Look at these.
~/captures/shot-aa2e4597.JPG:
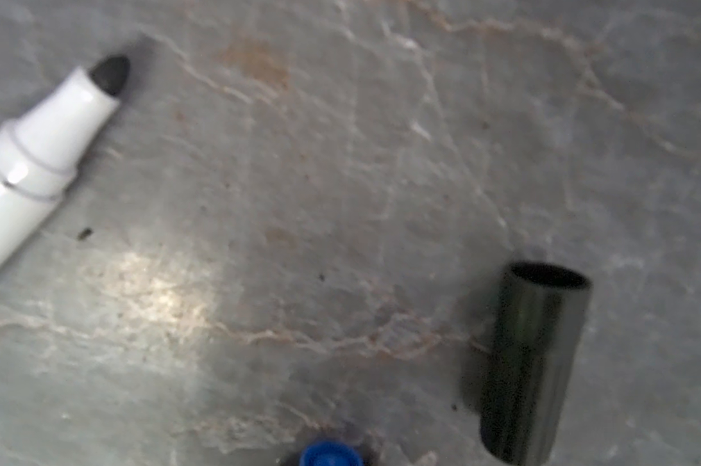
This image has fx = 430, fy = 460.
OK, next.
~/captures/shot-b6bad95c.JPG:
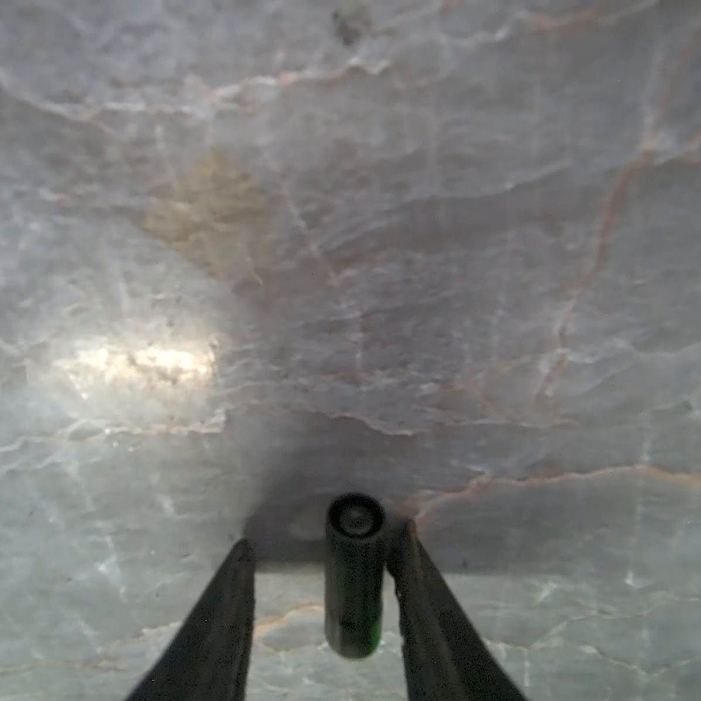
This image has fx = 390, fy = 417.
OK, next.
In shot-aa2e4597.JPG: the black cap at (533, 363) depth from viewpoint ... 0.07 m
